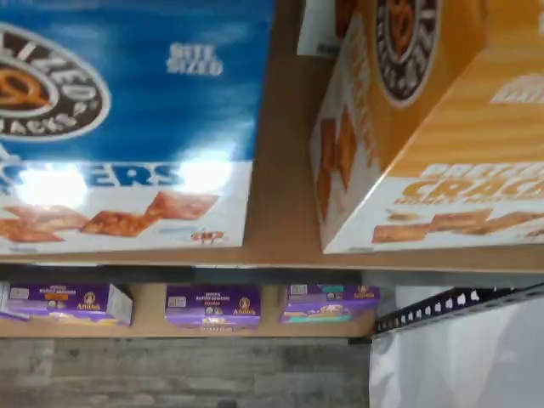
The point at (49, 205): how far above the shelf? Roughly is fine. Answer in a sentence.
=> It's 4 inches up.
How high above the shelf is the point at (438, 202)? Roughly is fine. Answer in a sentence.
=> Its height is 4 inches.
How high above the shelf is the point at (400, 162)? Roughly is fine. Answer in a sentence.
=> Its height is 6 inches.
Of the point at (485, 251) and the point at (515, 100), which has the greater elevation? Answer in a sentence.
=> The point at (515, 100) is higher.
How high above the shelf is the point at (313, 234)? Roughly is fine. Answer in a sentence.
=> It's 0 inches up.
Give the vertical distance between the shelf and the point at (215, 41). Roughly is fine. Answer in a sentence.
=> It's 8 inches up.
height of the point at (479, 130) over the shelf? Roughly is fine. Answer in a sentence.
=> It's 7 inches up.
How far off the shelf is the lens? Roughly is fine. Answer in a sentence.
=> The camera is at 12 inches.
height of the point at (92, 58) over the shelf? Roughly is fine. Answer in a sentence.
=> It's 8 inches up.
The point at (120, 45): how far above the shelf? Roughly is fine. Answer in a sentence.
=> It's 8 inches up.
